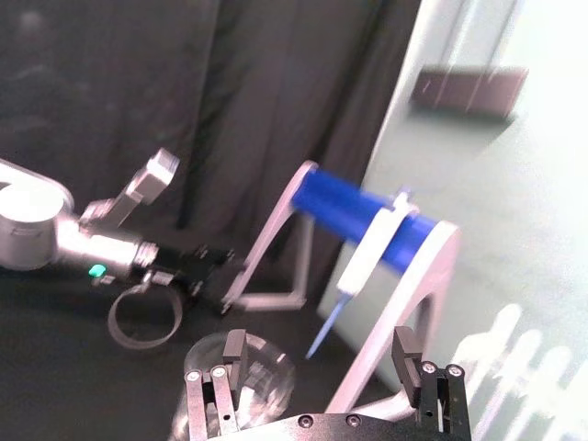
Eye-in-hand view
[request] Pick the farther one: the spot at (253, 51) or the rack at pixel (406, 307).
[reply] The spot at (253, 51), by depth.
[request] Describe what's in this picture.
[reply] A wrist camera view shows a pipette hanging on a white stand with a blue bar, a clear round container, another robot arm on the left, and a dark curtain behind.
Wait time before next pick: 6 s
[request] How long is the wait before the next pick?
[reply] The wait is 6 s.
[request] Taking depth into account, what's the distance between the rack at pixel (406, 307) and the spot at (91, 86)?
[reply] That's roughly 28.5 inches.
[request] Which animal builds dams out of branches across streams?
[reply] The beaver
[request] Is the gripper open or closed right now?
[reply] The gripper is open.
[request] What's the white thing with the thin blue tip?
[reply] It looks like a pipette.
[request] Let me know the depth of the spot at (283, 66).
[reply] The depth is 34.2 inches.
